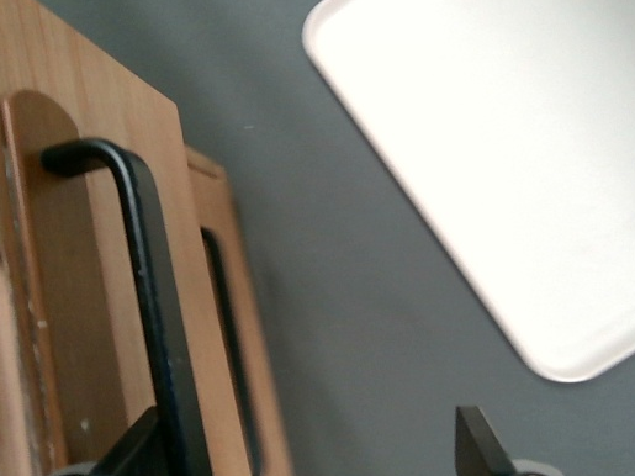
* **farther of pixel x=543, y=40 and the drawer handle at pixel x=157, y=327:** pixel x=543, y=40
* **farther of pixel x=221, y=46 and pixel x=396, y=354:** pixel x=221, y=46
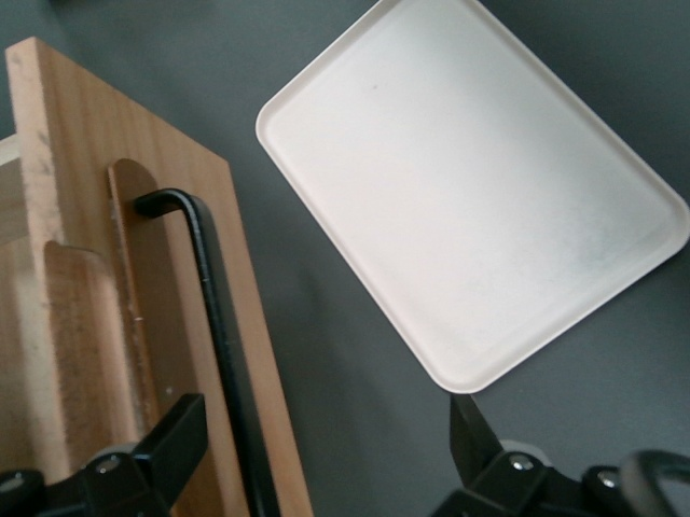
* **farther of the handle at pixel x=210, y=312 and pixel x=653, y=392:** pixel x=653, y=392
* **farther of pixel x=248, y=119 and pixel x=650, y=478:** pixel x=248, y=119
